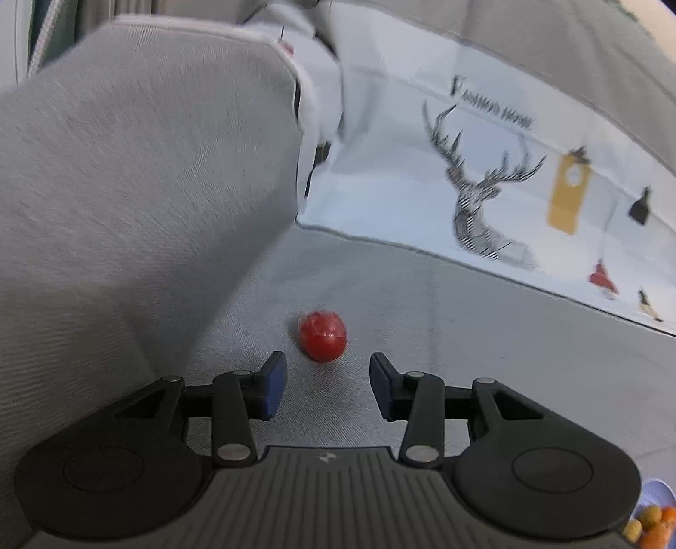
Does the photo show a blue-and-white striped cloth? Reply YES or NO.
NO
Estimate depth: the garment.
I don't see the garment anywhere in the frame.
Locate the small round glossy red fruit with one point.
x=323, y=335
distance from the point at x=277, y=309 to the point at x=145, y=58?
It's about 7 inches.
